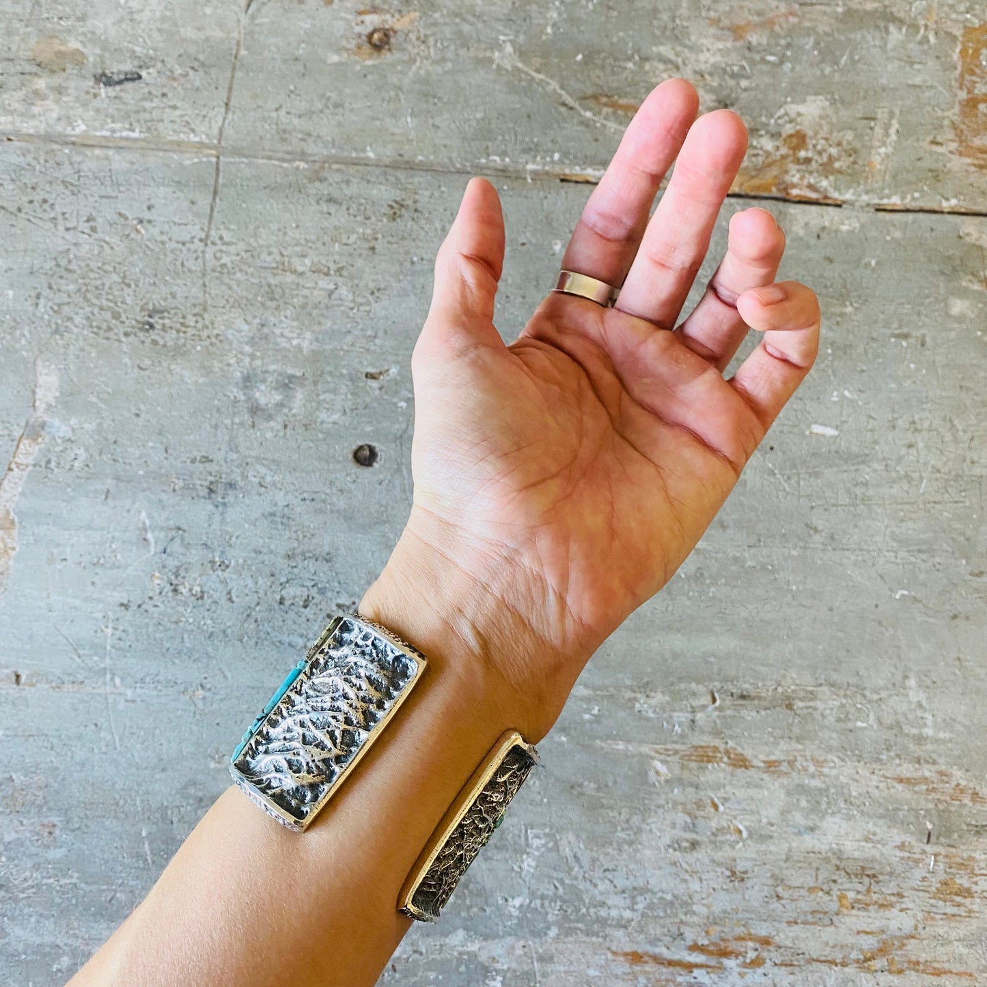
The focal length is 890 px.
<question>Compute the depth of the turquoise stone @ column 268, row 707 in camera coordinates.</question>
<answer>Along the camera's viewing axis, the turquoise stone @ column 268, row 707 is 0.243 meters out.</answer>
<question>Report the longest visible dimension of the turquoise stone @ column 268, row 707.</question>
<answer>Measured end to end, the turquoise stone @ column 268, row 707 is approximately 0.034 meters.</answer>
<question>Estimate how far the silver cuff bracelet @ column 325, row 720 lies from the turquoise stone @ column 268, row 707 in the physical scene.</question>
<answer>The distance separating the turquoise stone @ column 268, row 707 and the silver cuff bracelet @ column 325, row 720 is roughly 0.018 meters.</answer>
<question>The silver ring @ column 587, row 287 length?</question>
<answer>Along its longest axis, the silver ring @ column 587, row 287 measures 0.019 meters.</answer>
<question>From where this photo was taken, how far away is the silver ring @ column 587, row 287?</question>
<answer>Seen from the camera, the silver ring @ column 587, row 287 lies at a depth of 0.281 meters.</answer>
